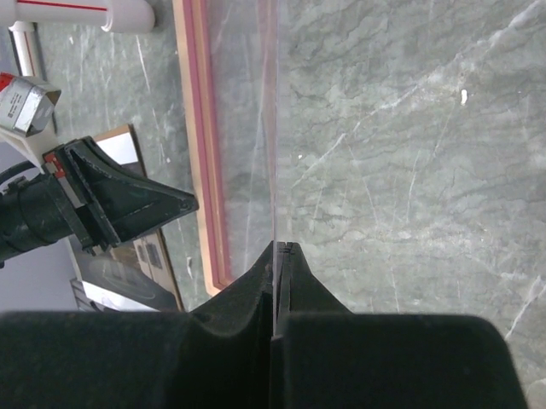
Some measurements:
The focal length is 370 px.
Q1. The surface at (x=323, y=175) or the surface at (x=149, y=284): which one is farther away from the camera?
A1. surface at (x=149, y=284)

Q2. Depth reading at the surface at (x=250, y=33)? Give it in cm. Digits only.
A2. 29.6

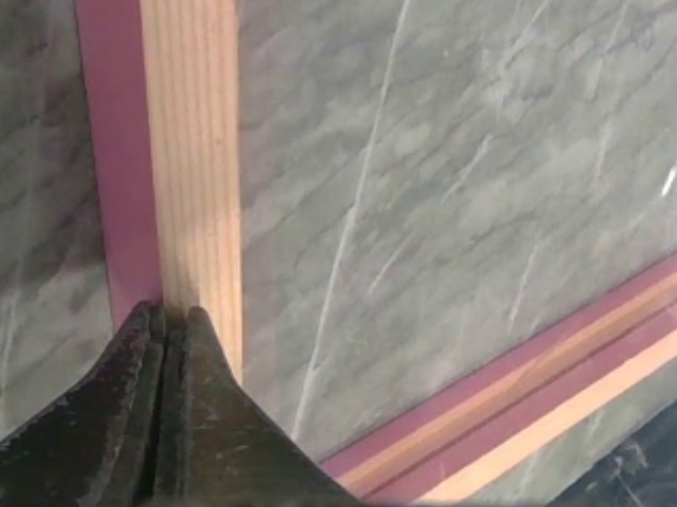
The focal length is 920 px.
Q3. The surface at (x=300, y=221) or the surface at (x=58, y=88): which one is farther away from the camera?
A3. surface at (x=300, y=221)

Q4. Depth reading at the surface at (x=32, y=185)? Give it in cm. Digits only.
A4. 13.9

